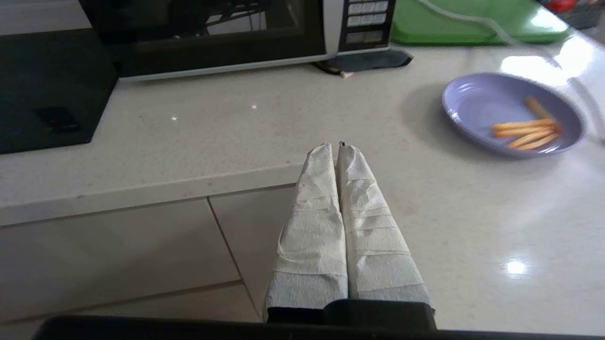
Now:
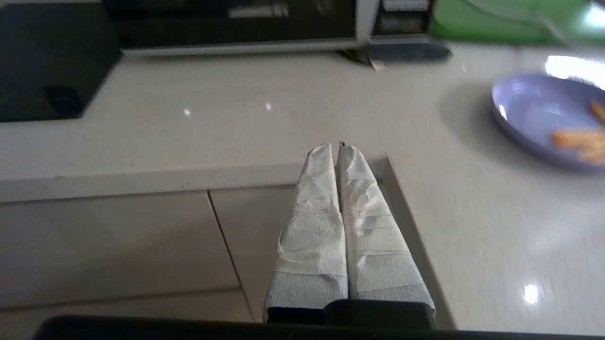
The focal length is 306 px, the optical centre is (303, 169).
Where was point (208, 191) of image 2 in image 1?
[207, 197]
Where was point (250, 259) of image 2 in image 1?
[248, 254]
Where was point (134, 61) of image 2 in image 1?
[130, 86]
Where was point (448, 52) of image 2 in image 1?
[409, 57]
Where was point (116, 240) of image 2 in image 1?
[129, 246]
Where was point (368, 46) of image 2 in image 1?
[337, 56]
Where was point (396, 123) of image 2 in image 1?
[364, 126]
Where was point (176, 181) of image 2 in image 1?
[180, 191]
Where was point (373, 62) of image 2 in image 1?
[343, 71]
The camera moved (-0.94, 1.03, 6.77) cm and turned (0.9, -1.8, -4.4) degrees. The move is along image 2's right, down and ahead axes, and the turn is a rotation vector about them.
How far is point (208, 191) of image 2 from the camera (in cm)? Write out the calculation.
Match in image 1: (207, 197)
Lens distortion: small
With the camera's turn undone = (207, 197) rotated by (-0.9, 1.8, 4.4) degrees = (215, 195)
Shift in x = 215 - 208 = 7 px, too small to triangulate
Depth: about 37.6 cm
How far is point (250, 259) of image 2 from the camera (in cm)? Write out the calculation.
Match in image 1: (248, 254)
Lens distortion: small
With the camera's turn undone = (248, 254) rotated by (-0.9, 1.8, 4.4) degrees = (251, 255)
Shift in y = 255 - 259 = -4 px, too small to triangulate
Depth: about 51.0 cm
